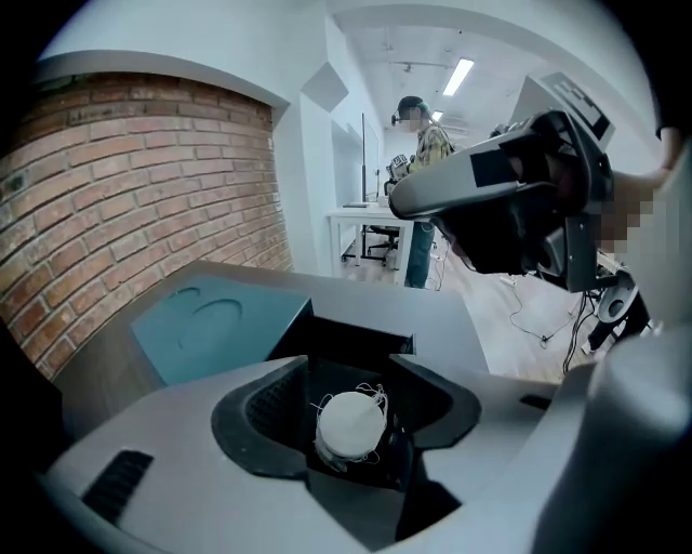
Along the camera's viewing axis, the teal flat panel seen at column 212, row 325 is 0.14 m out.
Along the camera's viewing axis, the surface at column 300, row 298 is 0.18 m out.
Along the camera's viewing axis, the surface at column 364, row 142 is 1.41 m out.
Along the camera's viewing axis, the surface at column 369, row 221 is 1.01 m out.
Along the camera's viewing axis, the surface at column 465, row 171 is 0.07 m out.
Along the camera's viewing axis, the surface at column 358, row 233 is 1.76 m out.
